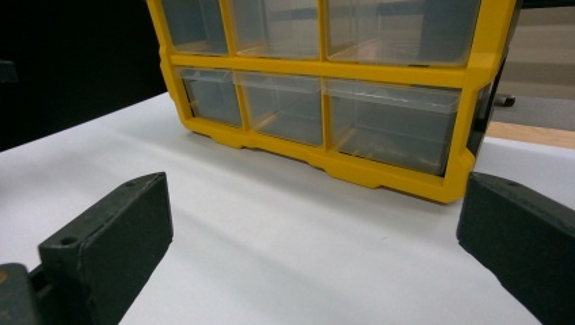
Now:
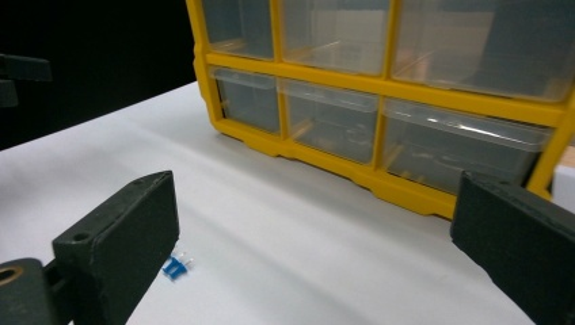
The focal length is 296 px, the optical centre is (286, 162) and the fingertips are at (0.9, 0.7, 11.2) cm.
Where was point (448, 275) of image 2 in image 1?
[387, 238]
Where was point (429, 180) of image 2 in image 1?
[377, 156]
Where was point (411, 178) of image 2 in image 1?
[361, 155]
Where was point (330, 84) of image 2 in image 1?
[277, 71]
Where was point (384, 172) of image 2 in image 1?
[336, 152]
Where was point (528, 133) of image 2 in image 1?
[443, 96]
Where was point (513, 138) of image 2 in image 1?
[431, 103]
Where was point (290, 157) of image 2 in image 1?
[253, 147]
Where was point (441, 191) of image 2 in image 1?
[386, 164]
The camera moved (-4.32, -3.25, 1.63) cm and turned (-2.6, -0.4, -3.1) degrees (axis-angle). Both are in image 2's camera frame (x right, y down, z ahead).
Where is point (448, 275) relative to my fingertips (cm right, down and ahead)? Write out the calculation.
In image 1: (387, 238)
Lens distortion: small
With the camera's turn undone = (387, 238) rotated by (2.6, 0.4, 3.1) degrees = (384, 229)
Shift in x = 384 - 448 = -64 px
Pixels from centre = 384 - 286 = 98 px
Depth = (focal length * move right - pixels from centre * move ahead) / shift = (296 * (-4.32) - 98 * 1.63) / (-64) = (-1278.72 - 159.74) / (-64) = -1438.46 / (-64) = 22.5 cm
Right of the camera = (x - centre x) * depth / focal length = (448 - 286) * 22.5 / 296 = 12.3 cm
Down from the camera = (y - centre y) * depth / focal length = (275 - 162) * 22.5 / 296 = 8.6 cm
Offset = (right, down, depth) - fingertips = (12.3, 8.6, 22.5) - (0.9, 0.7, 11.2) = (11.4, 7.9, 11.3) cm
Would the fingertips close on that exact spot? no
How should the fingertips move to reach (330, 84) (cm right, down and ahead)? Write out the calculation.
In image 1: (277, 71)
Lens distortion: small
With the camera's turn undone = (277, 71) rotated by (2.6, 0.4, 3.1) degrees = (284, 56)
Shift in x = 284 - 330 = -46 px
Pixels from centre = 284 - 286 = -2 px
Depth = (focal length * move right - pixels from centre * move ahead) / shift = (296 * (-4.32) - (-2) * 1.63) / (-46) = (-1278.72 - (-3.26)) / (-46) = -1275.46 / (-46) = 27.7 cm
Right of the camera = (x - centre x) * depth / focal length = (330 - 286) * 27.7 / 296 = 4.1 cm
Down from the camera = (y - centre y) * depth / focal length = (84 - 162) * 27.7 / 296 = -7.3 cm
Offset = (right, down, depth) - fingertips = (4.1, -7.3, 27.7) - (0.9, 0.7, 11.2) = (3.2, -8.0, 16.5) cm
Would the fingertips close on that exact spot? no
